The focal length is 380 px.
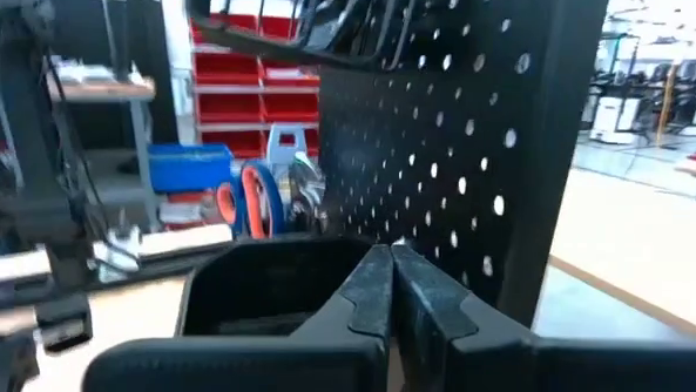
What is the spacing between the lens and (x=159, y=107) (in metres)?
2.889

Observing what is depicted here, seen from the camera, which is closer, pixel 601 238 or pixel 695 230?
pixel 601 238

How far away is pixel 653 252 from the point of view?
0.794m

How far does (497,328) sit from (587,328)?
638 millimetres

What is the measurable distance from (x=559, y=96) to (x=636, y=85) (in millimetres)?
5243

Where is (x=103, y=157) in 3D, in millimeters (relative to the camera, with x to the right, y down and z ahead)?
(-1825, -286, 2833)

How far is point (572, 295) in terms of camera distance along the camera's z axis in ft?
2.138

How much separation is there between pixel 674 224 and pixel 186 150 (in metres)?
2.562

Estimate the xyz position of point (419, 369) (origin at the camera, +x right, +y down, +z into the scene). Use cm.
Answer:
(1.4, 3.4, 7.5)

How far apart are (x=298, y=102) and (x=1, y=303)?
325.7cm

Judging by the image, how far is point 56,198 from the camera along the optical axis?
502mm

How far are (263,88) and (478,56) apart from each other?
343.8cm

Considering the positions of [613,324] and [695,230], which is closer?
[613,324]

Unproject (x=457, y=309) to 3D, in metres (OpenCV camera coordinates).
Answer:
(0.019, 0.020, 0.067)

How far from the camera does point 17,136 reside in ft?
1.543

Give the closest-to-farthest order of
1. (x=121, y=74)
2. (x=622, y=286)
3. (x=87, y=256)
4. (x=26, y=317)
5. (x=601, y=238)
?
(x=26, y=317)
(x=87, y=256)
(x=622, y=286)
(x=601, y=238)
(x=121, y=74)

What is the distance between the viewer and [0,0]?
0.421m

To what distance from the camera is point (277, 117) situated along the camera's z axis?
139.77 inches

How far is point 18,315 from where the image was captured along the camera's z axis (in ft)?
1.676

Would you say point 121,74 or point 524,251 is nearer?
point 524,251

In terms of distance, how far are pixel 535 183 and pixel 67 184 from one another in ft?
1.907

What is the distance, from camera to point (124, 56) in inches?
104.83

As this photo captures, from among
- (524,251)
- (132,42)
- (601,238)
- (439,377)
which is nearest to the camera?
(439,377)
